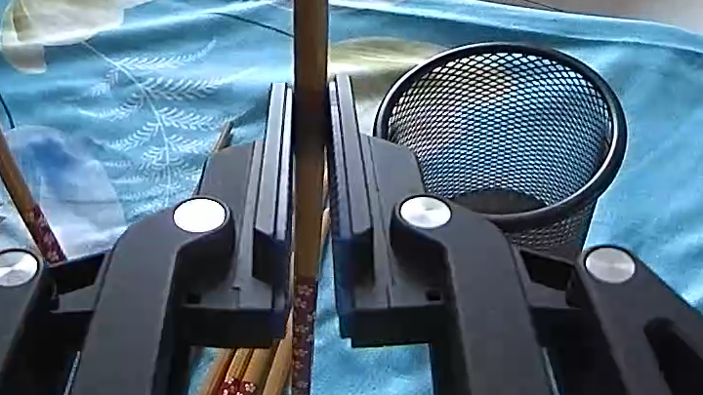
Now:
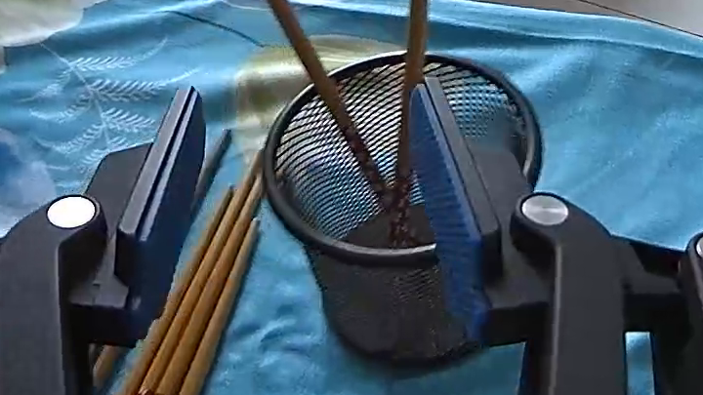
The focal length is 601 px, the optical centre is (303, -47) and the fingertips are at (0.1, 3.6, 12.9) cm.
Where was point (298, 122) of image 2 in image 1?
[397, 108]
